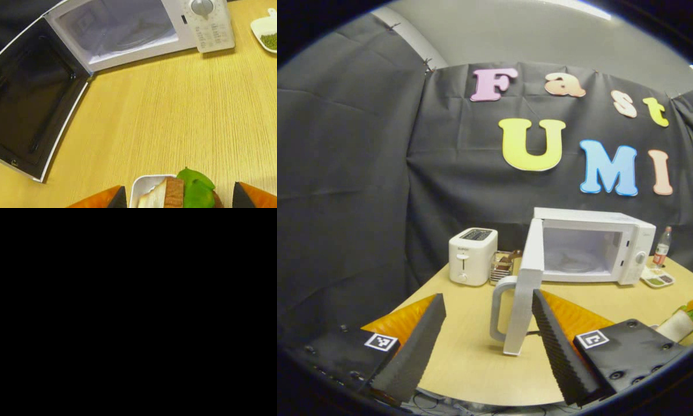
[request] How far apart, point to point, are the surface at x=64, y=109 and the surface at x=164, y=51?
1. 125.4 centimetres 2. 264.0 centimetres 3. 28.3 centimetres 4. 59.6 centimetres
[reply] 3
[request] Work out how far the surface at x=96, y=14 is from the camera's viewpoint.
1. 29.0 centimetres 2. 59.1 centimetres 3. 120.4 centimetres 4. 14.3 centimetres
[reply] 2
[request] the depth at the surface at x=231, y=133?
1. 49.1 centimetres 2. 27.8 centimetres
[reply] 2
